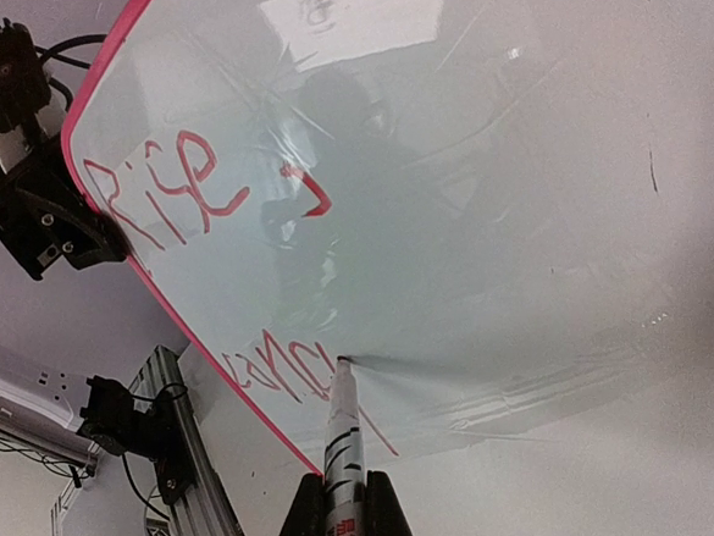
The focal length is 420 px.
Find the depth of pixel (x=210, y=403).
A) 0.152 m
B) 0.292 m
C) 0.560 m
C
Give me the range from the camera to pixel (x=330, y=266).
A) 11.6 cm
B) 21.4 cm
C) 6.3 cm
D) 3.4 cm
A
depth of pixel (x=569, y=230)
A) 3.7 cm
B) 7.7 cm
B
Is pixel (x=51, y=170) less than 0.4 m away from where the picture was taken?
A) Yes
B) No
A
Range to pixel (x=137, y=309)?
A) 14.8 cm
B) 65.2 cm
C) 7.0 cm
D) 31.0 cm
B
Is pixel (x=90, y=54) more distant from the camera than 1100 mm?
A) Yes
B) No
B
